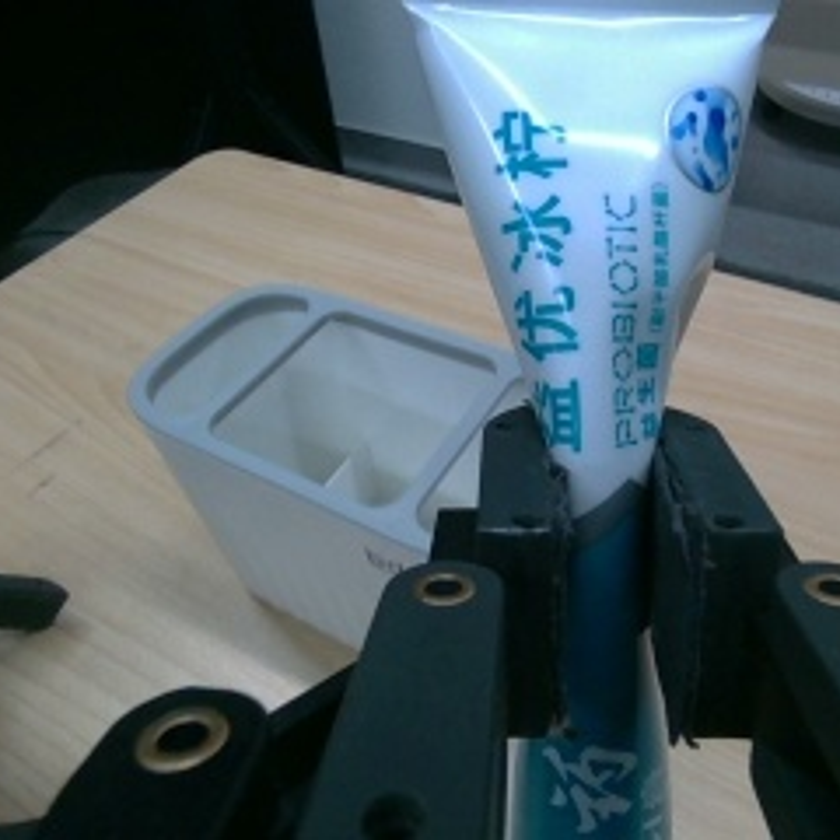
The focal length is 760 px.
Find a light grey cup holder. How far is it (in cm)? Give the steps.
Pixel: (313, 404)
Edge pixels: (218, 545), (400, 319)
Span in the image = √((400 − 218)² + (545 − 319)²) = 290 px
Actual span ≈ 11.0 cm
Distance from the camera = focal length × actual span ÷ span in the image = 760 × 11.0 ÷ 290 = 28.8 cm
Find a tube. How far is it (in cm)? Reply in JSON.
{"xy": [593, 92], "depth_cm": 7.5}
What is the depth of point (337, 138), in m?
1.759
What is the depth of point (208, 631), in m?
0.310
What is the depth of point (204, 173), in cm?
57.7
